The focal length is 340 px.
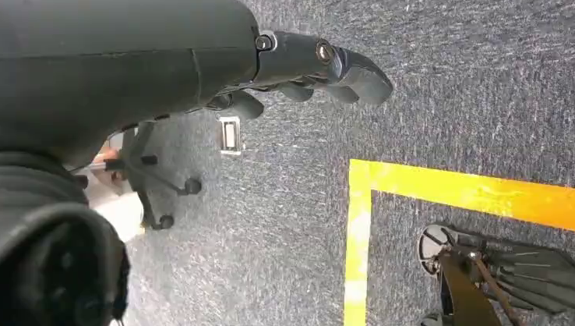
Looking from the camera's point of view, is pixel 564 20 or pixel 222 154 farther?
pixel 222 154

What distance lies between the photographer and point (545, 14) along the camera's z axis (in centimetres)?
34.5

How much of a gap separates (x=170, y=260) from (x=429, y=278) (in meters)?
0.841

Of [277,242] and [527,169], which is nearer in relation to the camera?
[527,169]

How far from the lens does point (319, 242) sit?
0.614m

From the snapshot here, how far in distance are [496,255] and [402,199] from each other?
0.141 meters

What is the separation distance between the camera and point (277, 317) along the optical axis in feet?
2.375

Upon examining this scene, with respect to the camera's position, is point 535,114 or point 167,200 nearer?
point 535,114

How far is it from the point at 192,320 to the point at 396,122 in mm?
867

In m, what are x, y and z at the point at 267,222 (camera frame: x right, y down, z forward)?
(-0.042, 0.127, 0.710)

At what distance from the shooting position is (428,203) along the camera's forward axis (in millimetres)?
457

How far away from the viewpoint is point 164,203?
1045 mm

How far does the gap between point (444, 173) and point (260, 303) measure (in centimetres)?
52.4

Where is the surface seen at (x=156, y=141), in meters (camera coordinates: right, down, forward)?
(-0.397, -0.064, 1.030)

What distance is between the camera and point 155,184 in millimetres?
1069

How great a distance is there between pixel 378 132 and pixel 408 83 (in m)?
0.083

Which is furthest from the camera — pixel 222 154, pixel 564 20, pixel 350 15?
pixel 222 154

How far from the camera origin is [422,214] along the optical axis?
0.465 m

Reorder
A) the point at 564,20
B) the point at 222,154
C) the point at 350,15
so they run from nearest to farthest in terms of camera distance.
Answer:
the point at 564,20, the point at 350,15, the point at 222,154

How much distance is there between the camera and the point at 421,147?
456 mm

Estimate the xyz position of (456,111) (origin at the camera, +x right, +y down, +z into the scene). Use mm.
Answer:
(216, -66, 418)

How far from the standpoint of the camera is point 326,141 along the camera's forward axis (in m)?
0.576

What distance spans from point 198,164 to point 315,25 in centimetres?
48.3
